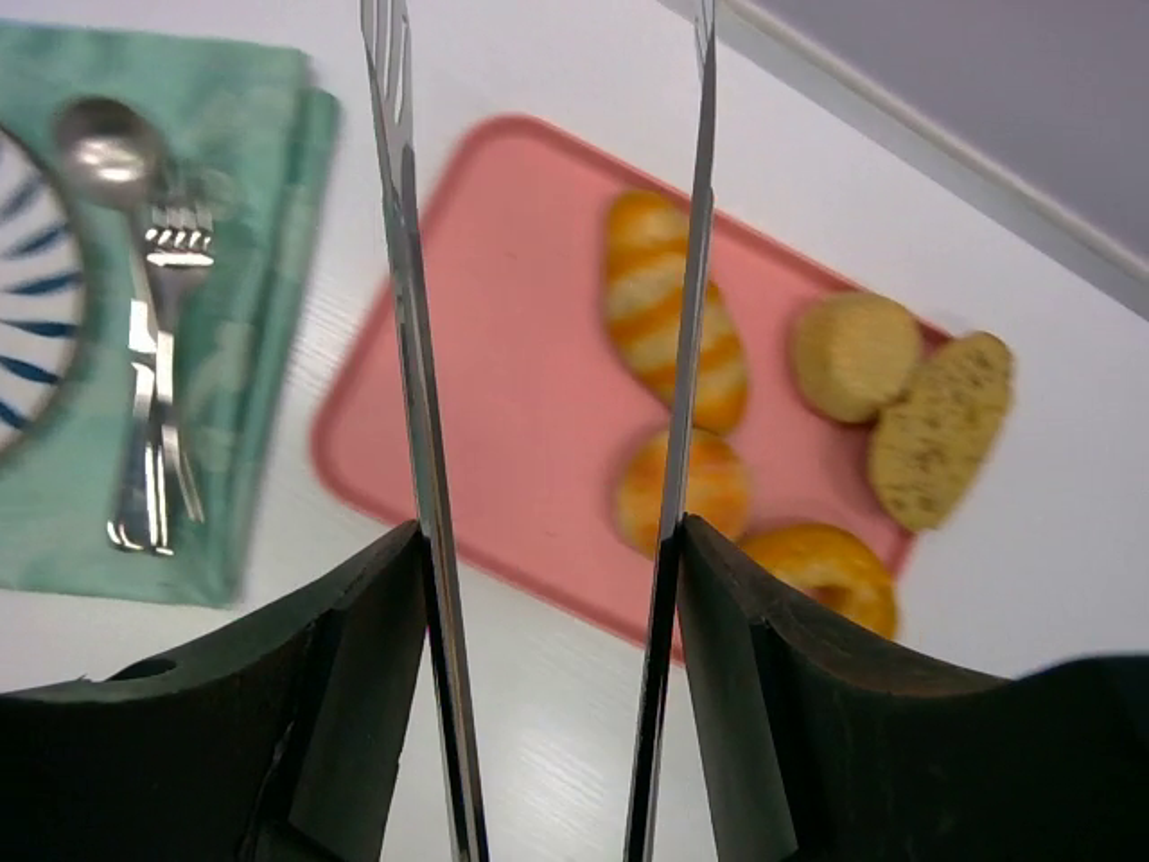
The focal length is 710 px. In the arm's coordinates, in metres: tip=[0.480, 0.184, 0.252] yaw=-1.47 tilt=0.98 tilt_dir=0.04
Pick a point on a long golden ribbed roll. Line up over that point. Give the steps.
Long golden ribbed roll: pixel (668, 324)
Where the gripper would land: (530, 516)
Gap right in the picture ≈ 0.065 m
Gap up in the picture ≈ 0.091 m
Picture right, in the arm's axes = (cos(yaw), sin(yaw)) = (cos(-1.47), sin(-1.47)) = (0.101, -0.995)
Picture up, in the arm's axes = (-sin(yaw), cos(yaw)) = (0.995, 0.101)
Move = gap right × picture right + gap up × picture up = 0.065 × (0.101, -0.995) + 0.091 × (0.995, 0.101) = (0.097, -0.055) m
New position = tip + move = (0.480, 0.184) + (0.097, -0.055) = (0.577, 0.129) m
Length of the move = √(0.097² + (-0.055)²) = 0.112 m
Lined up already (within 0.02 m)? 0.112 ≥ 0.02, so no
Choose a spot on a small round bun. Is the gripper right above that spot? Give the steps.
Small round bun: pixel (720, 485)
Where the gripper would land: (530, 516)
Gap right in the picture ≈ 0.089 m
Gap up in the picture ≈ 0.014 m
Picture right, in the arm's axes = (cos(yaw), sin(yaw)) = (cos(-1.47), sin(-1.47)) = (0.101, -0.995)
Picture up, in the arm's axes = (-sin(yaw), cos(yaw)) = (0.995, 0.101)
Move = gap right × picture right + gap up × picture up = 0.089 × (0.101, -0.995) + 0.014 × (0.995, 0.101) = (0.023, -0.087) m
New position = tip + move = (0.480, 0.184) + (0.023, -0.087) = (0.503, 0.097) m
Length of the move = √(0.023² + (-0.087)²) = 0.090 m
Lined up (within 0.02 m)? 0.090 ≥ 0.02, so no
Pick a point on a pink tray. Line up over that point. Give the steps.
Pink tray: pixel (505, 360)
Where the gripper would land: (530, 516)
Gap right in the picture ≈ -0.013 m
Gap up in the picture ≈ 0.080 m
Picture right, in the arm's axes = (cos(yaw), sin(yaw)) = (cos(-1.47), sin(-1.47)) = (0.101, -0.995)
Picture up, in the arm's axes = (-sin(yaw), cos(yaw)) = (0.995, 0.101)
Move = gap right × picture right + gap up × picture up = -0.013 × (0.101, -0.995) + 0.080 × (0.995, 0.101) = (0.078, 0.021) m
New position = tip + move = (0.480, 0.184) + (0.078, 0.021) = (0.558, 0.205) m
Length of the move = √(0.078² + 0.021²) = 0.081 m
Lined up already (within 0.02 m)? 0.081 ≥ 0.02, so no
